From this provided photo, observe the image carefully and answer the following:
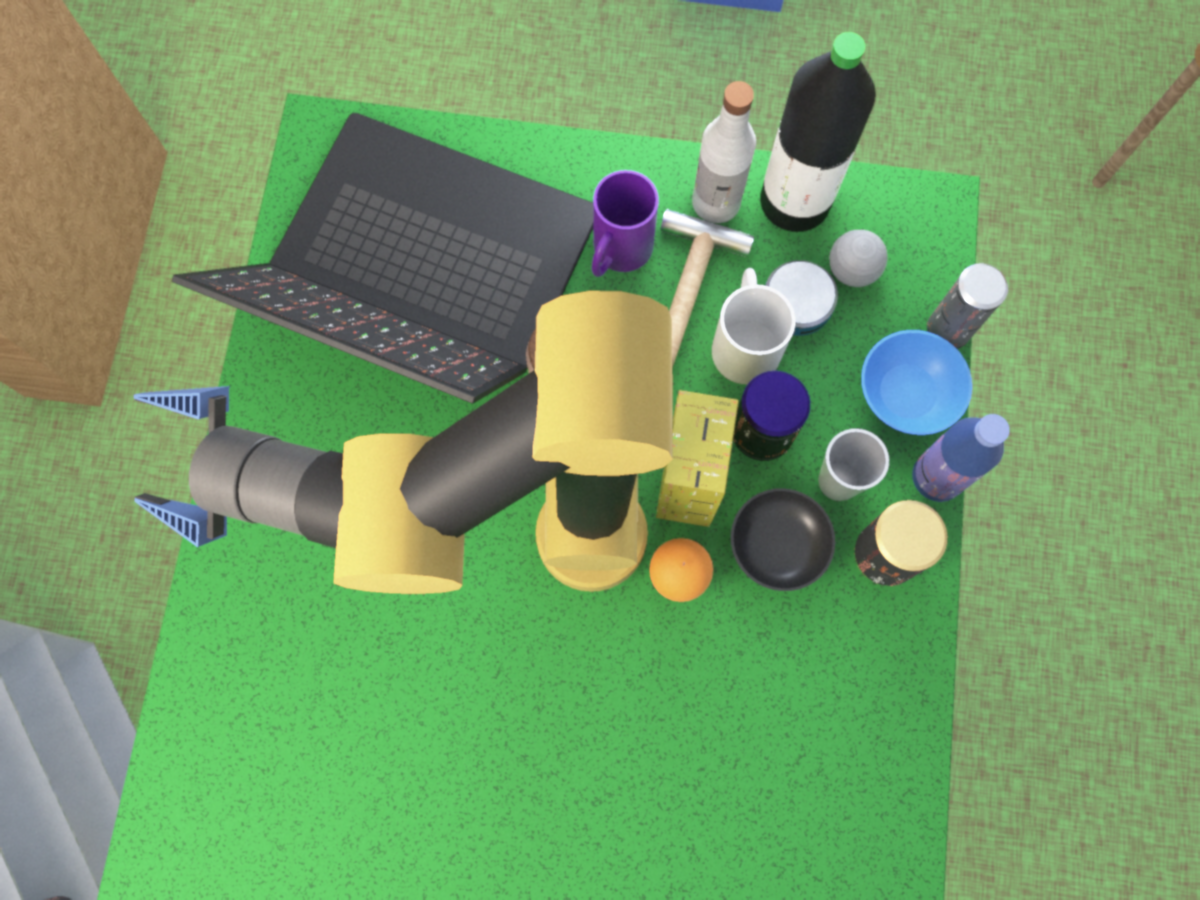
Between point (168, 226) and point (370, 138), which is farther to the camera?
point (168, 226)

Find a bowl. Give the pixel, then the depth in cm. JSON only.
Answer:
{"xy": [783, 539], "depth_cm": 128.9}

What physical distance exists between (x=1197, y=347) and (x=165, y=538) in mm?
2080

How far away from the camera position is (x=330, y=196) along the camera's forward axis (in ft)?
4.571

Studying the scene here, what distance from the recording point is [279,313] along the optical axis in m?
1.171

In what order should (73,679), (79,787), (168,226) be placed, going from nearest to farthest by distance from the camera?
(79,787) → (73,679) → (168,226)

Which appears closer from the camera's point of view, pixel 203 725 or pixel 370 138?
pixel 203 725

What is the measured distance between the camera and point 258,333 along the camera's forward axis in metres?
1.358

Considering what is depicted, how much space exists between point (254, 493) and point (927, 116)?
2001 millimetres

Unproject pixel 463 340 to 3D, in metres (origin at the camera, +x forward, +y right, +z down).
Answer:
(1.344, -0.160, -0.129)

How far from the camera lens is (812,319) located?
4.355 ft

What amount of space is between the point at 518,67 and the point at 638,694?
1.664 meters

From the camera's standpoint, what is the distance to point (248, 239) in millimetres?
2369

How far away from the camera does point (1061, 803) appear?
6.804 ft

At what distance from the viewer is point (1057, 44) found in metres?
2.500

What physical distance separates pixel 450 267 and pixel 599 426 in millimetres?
695

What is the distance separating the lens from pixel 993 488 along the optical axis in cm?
223.1

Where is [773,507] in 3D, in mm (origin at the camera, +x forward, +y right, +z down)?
(1294, 196, 65)
